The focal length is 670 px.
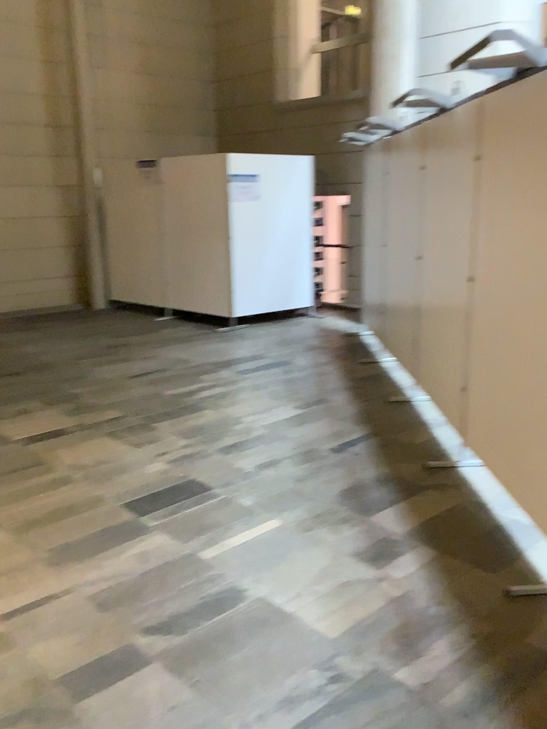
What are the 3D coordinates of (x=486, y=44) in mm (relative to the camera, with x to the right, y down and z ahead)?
(731, -1101, 2310)

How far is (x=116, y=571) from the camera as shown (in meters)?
2.76

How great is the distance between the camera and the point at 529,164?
264 centimetres

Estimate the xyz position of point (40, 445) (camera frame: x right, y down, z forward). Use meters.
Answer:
(-1.44, 0.50, 4.16)

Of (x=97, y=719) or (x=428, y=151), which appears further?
(x=428, y=151)

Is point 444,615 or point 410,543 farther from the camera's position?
point 410,543

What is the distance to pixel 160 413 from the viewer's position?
4.70 meters

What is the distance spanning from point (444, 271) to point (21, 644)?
2.84 m

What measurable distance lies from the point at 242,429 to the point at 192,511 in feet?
3.85

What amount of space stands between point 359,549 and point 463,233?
5.64 ft

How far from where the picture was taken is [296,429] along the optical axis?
4.39 meters

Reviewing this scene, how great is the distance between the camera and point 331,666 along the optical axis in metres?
2.19

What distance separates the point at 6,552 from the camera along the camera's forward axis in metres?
2.92

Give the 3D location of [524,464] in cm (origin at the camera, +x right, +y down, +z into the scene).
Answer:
(106, 42, 282)

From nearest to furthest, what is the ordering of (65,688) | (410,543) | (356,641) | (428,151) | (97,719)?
(97,719)
(65,688)
(356,641)
(410,543)
(428,151)

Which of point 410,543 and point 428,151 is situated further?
point 428,151

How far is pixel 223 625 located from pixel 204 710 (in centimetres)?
41

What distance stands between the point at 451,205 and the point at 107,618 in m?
2.70

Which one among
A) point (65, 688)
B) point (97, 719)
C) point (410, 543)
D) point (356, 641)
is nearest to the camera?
point (97, 719)

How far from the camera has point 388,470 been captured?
3.74 metres

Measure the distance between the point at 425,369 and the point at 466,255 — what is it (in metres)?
1.20

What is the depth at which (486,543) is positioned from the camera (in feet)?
9.60

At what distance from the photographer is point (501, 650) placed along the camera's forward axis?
2240 mm
